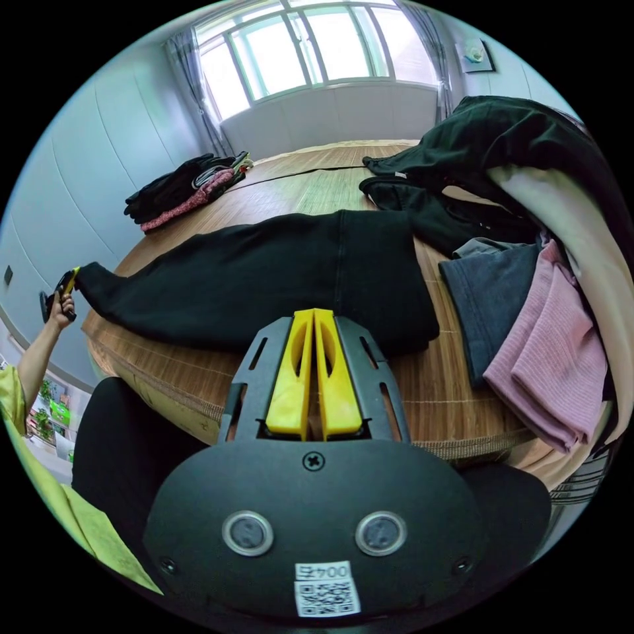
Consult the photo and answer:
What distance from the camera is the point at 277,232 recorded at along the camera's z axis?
9.49 inches

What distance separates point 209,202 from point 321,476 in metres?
0.906

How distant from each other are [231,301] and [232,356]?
6.3 cm

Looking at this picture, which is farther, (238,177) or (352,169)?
(238,177)

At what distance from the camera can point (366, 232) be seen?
0.196m

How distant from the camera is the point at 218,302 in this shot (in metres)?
0.201

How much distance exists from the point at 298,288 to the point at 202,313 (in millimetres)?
123

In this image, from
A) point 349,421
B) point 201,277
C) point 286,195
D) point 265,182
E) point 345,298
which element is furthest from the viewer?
point 265,182

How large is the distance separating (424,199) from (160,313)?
0.493m

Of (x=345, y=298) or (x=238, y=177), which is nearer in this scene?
(x=345, y=298)

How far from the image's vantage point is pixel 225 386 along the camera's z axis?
0.530 feet

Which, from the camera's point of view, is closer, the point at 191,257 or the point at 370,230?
the point at 370,230

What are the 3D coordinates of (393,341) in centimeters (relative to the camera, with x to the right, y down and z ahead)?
(5.8, 1.5, 13.4)

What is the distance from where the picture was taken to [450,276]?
167 mm

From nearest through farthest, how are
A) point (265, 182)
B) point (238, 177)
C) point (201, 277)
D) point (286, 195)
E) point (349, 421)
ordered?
point (349, 421), point (201, 277), point (286, 195), point (265, 182), point (238, 177)

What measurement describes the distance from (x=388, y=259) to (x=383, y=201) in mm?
200

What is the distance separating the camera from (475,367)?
11.6cm

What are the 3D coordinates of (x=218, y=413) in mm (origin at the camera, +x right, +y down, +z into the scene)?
(-96, 88, 148)

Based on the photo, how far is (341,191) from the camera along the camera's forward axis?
371 millimetres

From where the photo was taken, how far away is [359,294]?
0.164 m

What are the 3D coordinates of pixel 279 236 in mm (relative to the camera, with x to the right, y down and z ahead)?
(-54, -119, 238)

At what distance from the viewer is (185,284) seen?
9.57 inches

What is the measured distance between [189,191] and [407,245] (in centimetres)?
83.6
